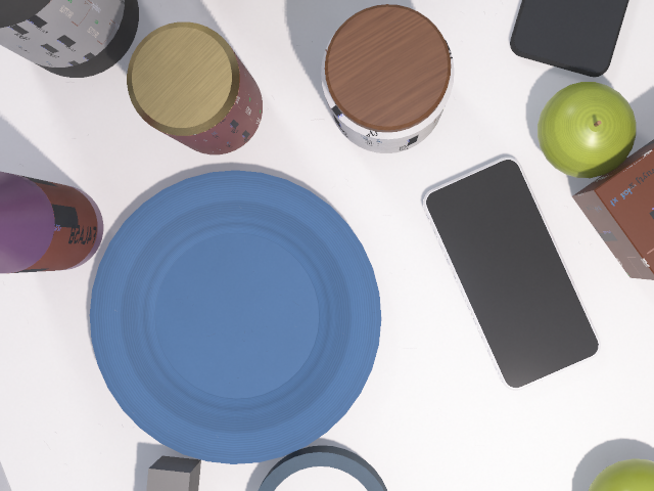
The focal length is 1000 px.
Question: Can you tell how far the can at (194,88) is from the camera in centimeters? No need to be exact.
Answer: 58 centimeters or so.

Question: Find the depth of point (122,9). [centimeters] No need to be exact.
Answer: 66 centimeters, roughly.

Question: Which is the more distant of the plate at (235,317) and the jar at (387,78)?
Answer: The plate is further.

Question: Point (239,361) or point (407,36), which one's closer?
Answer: Point (407,36) is nearer the lens.

